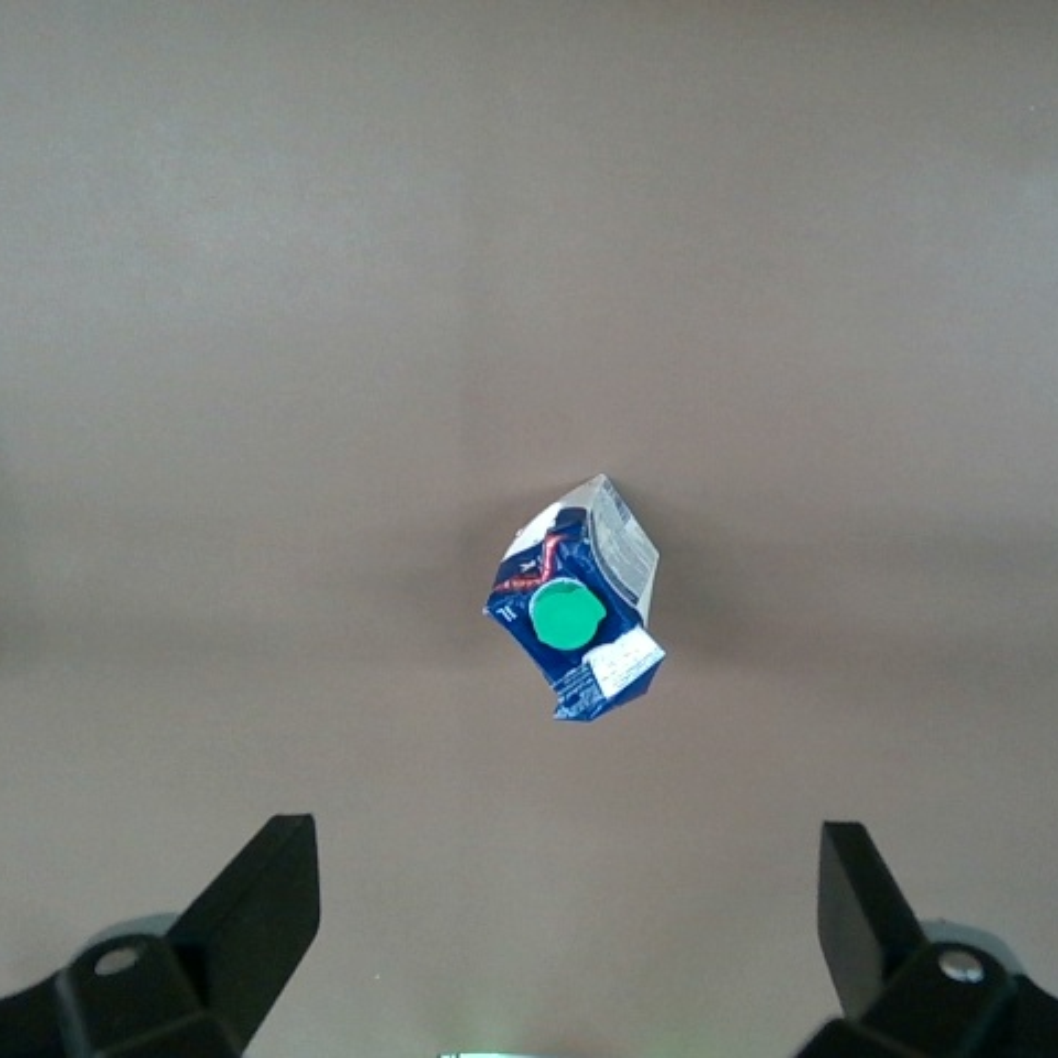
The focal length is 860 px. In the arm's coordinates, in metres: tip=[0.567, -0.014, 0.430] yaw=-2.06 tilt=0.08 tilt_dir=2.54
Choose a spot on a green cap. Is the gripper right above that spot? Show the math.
Green cap: at (567, 611)
Spot straight below the gripper: (615, 508)
Gap right in the image ≈ -0.019 m
Gap up in the image ≈ -0.022 m
Image right, in the arm's axes = (cos(yaw), sin(yaw)) = (cos(-2.06), sin(-2.06)) = (-0.470, -0.883)
Image up, in the arm's axes = (-sin(yaw), cos(yaw)) = (0.883, -0.470)
Move = gap right × image right + gap up × image up = -0.019 × (-0.470, -0.883) + (-0.022) × (0.883, -0.470) = (-0.010, 0.027) m
Goal = tip + move = (0.567, -0.014) + (-0.010, 0.027) = (0.557, 0.013) m
Length of the move = √((-0.010)² + 0.027²) = 0.029 m
Lined up (within 0.02 m)? 0.029 ≥ 0.02, so no
